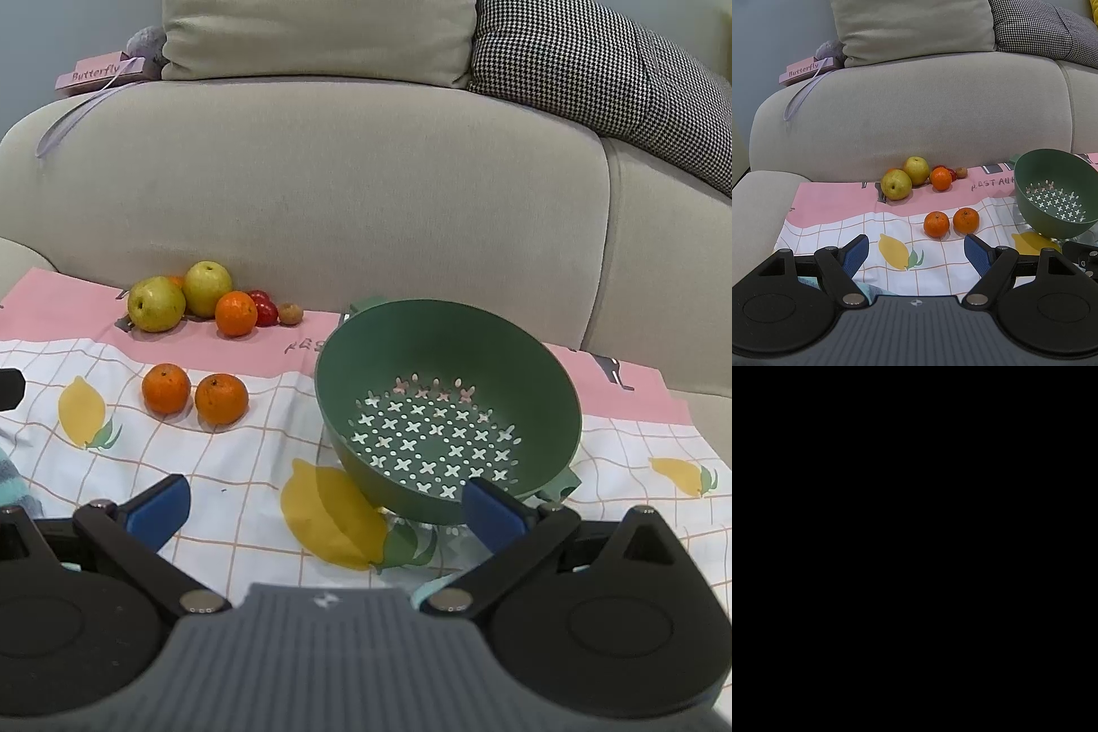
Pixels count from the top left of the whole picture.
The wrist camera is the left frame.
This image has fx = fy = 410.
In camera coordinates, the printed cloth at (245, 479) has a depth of 31 centimeters.
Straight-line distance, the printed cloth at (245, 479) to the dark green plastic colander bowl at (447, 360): 20 centimeters.
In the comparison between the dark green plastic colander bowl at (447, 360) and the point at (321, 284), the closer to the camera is the dark green plastic colander bowl at (447, 360).
